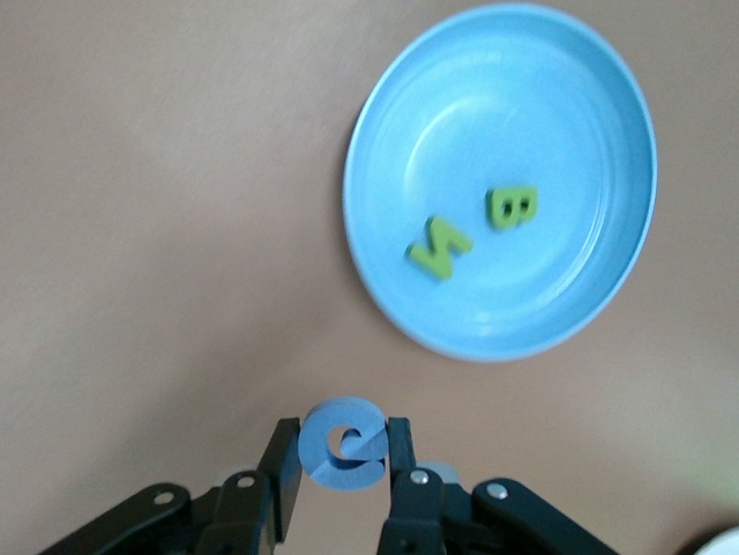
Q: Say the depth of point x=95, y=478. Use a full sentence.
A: The estimated depth of point x=95, y=478 from the camera is 254 mm.
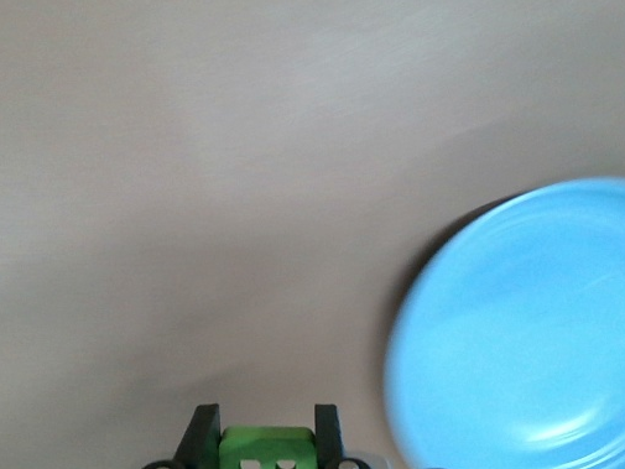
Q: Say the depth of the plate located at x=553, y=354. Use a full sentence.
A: The estimated depth of the plate located at x=553, y=354 from the camera is 278 mm.
